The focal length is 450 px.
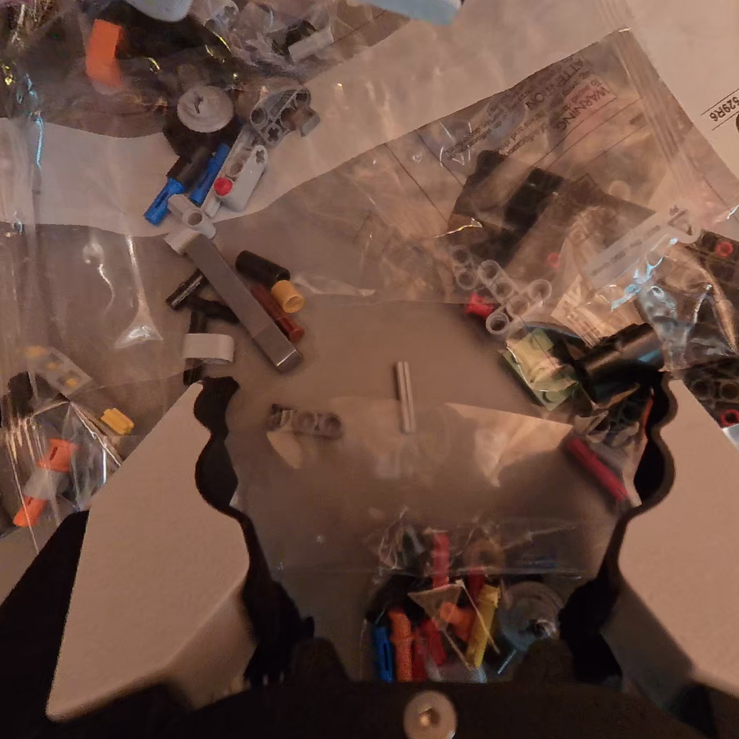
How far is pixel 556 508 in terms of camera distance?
0.428 ft

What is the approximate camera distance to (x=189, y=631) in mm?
63

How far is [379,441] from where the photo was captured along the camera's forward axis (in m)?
0.144

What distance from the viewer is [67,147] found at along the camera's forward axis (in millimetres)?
183

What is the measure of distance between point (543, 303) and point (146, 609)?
0.406 ft

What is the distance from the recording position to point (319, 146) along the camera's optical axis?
0.168 meters

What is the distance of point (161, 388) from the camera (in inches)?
6.17

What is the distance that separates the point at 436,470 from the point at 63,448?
10.7 cm

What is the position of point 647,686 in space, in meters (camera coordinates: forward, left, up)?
(0.056, -0.041, -0.046)

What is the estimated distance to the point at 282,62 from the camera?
0.177 m

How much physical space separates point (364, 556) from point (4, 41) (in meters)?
0.228

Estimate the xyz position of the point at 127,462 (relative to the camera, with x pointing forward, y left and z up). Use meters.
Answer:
(0.098, 0.047, -0.020)

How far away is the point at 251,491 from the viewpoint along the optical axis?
0.470 feet

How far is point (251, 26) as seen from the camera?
0.599ft

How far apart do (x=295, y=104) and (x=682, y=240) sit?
0.137 meters

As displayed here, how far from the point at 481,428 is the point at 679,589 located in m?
0.083

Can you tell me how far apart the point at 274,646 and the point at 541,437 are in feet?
0.330

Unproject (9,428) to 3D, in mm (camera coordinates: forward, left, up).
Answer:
(151, 104, -19)
